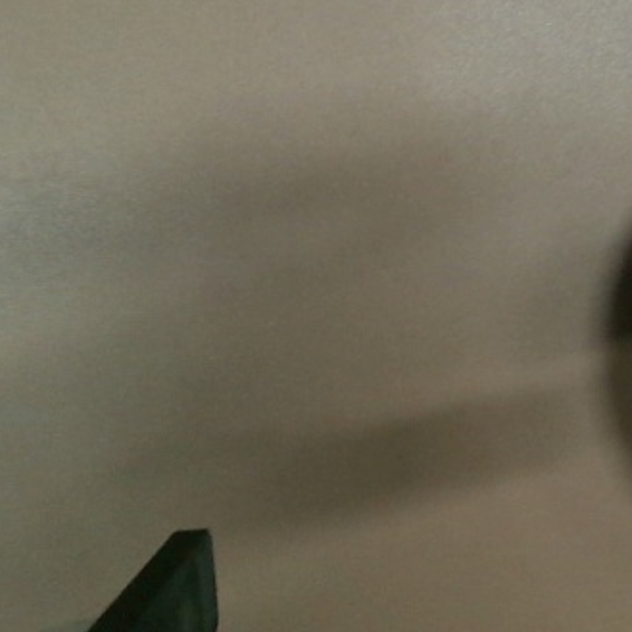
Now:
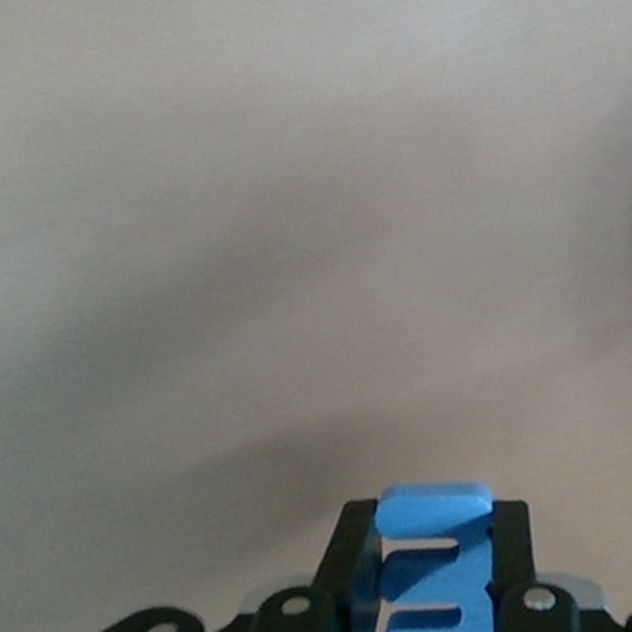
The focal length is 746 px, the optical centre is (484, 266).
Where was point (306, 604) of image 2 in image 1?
on the gripper
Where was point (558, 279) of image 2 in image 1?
[505, 330]
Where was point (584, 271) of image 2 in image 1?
[533, 329]
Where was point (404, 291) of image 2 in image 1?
[357, 305]
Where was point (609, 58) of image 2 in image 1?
[599, 132]
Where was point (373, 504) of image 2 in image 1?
on the gripper
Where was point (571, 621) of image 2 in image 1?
on the gripper
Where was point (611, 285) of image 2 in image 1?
[557, 348]
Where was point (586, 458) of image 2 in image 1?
[499, 509]
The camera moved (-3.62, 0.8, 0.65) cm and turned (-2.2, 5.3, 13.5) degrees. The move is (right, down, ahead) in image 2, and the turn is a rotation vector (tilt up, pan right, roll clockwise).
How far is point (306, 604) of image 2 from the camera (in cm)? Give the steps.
Match in image 1: it moves with the camera, so can't triangulate
Depth ≈ 11.6 cm
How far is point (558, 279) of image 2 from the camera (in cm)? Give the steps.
Match in image 1: (505, 330)
Lens distortion: small
Corrected for the turn = (505, 330) rotated by (2.2, -5.3, -13.5) degrees = (448, 303)
Disparity in x = 448 - 558 = -110 px
Pixels from centre = 448 - 484 = -36 px
Depth = (focal length × move right - pixels from centre × move ahead) / disparity = (746 × (-3.62) - (-36) × 0.65) / (-110) = (-2700.52 - (-23.4)) / (-110) = -2677.12 / (-110) = 24.3 cm
